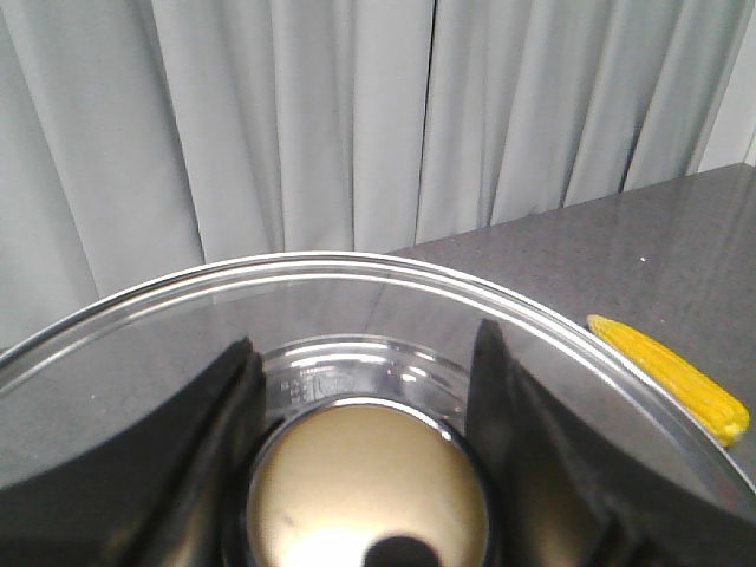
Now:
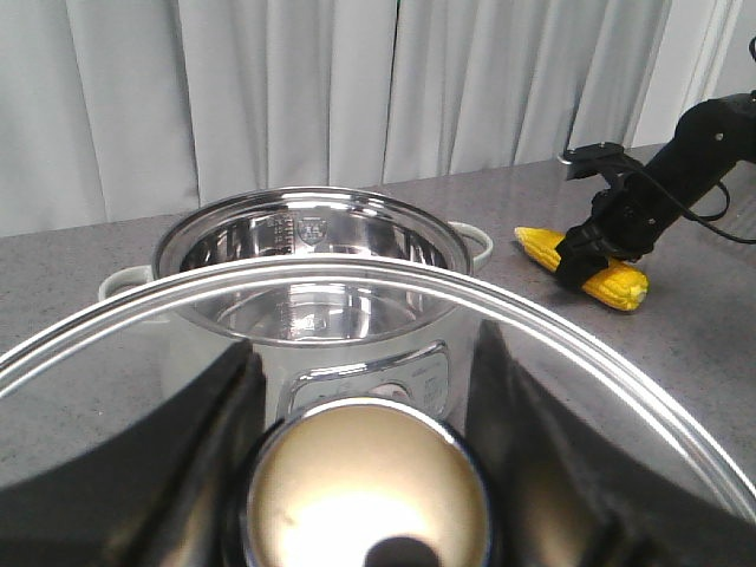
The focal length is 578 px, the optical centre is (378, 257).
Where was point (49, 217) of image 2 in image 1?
[39, 325]
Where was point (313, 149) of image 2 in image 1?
[336, 215]
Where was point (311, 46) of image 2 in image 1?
[328, 107]
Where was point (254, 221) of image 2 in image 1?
hidden
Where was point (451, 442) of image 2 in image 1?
moved
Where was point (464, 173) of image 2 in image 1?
[508, 221]
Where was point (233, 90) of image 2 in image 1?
[239, 168]
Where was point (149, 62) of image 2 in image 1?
[139, 149]
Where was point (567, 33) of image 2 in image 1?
[629, 56]
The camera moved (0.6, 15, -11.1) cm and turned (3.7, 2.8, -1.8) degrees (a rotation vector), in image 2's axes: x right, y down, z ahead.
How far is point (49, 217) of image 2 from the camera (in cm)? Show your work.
Match in image 1: (39, 325)
Lens distortion: small
Without the rotation = (39, 325) rotated by (-3.7, -2.8, 1.8) degrees = (-6, 354)
Disparity in y = 354 - 217 = 137 px
Pixels from centre = 354 - 257 = 97 px
Depth = (focal length * move down - pixels from centre * move ahead) / disparity = (578 * 15 - 97 * (-11.1)) / 137 = (8670 - (-1076.7)) / 137 = 9746.7 / 137 = 71.1 cm
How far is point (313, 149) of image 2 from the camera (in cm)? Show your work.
Match in image 1: (336, 215)
Lens distortion: small
Without the rotation = (336, 215) rotated by (-3.7, -2.8, 1.8) degrees = (308, 251)
Disparity in y = 251 - 149 = 102 px
Pixels from centre = 251 - 257 = -6 px
Depth = (focal length * move down - pixels from centre * move ahead) / disparity = (578 * 15 - (-6) * (-11.1)) / 102 = (8670 - 66.6) / 102 = 8603.4 / 102 = 84.3 cm
